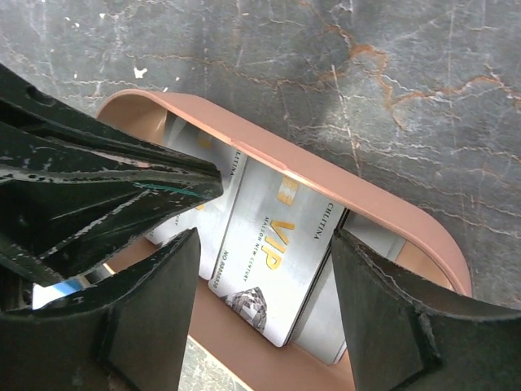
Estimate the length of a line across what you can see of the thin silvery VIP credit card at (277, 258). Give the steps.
Real span ≈ 5.0 cm
Edges: (226, 234), (315, 276)
Span in the image = √((315 − 226)² + (276 − 234)²) = 98 px
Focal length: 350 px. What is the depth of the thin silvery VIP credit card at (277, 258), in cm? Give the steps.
Depth = focal length × real span / span in the image = 350 × 5.0 / 98 = 17.9 cm
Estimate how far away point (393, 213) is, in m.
0.127
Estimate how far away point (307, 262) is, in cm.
16.3
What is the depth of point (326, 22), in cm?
15.1
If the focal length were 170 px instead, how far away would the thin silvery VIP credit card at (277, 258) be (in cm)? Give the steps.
Depth = focal length × real span / span in the image = 170 × 5.0 / 98 = 8.7 cm
